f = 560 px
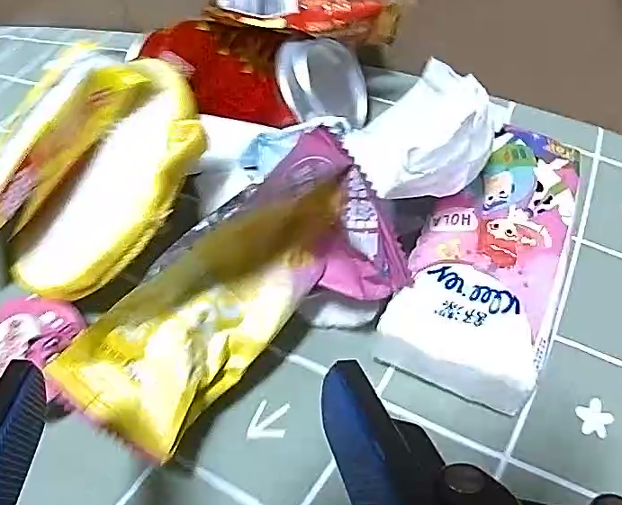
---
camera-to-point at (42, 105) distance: 17.7 centimetres
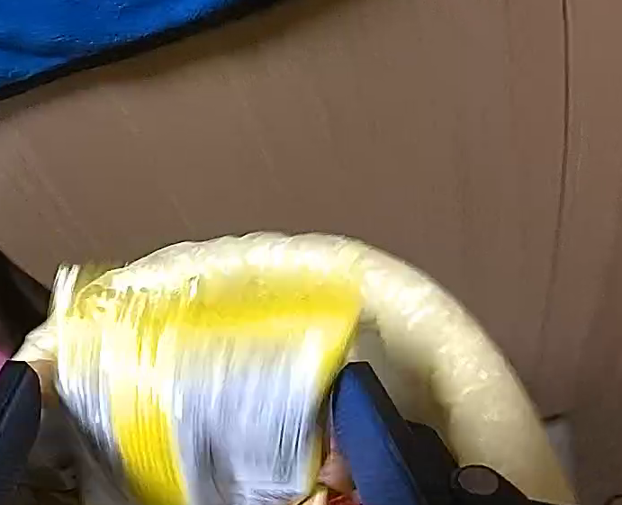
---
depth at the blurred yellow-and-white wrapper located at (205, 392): 12.1 centimetres
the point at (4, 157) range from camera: 27.6 centimetres
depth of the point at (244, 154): 28.6 centimetres
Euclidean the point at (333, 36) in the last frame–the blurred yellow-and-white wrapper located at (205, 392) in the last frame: 18.0 centimetres
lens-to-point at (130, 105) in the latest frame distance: 26.0 centimetres
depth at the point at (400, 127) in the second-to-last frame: 19.3 centimetres
